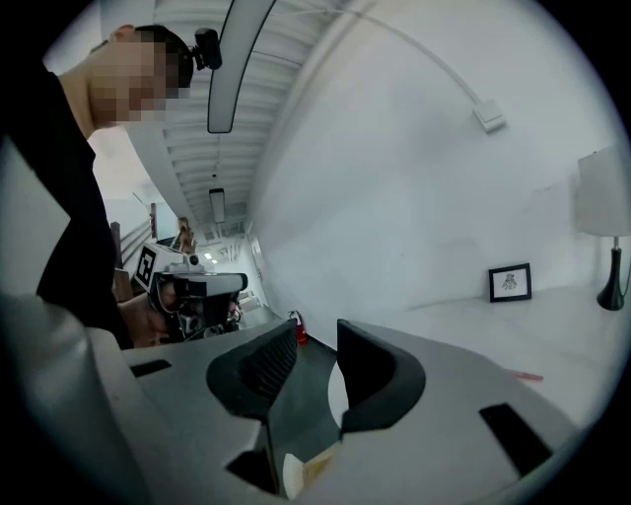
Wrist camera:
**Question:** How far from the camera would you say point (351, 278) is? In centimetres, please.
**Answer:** 93.4 cm

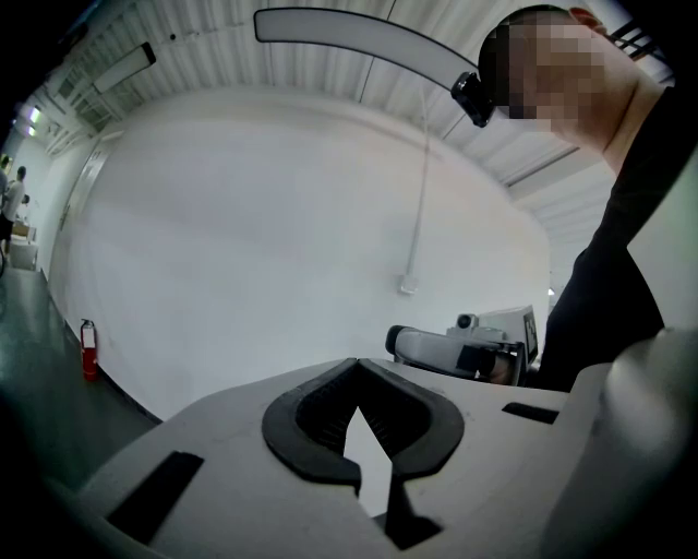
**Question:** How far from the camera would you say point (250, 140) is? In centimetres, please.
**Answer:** 70.4 cm

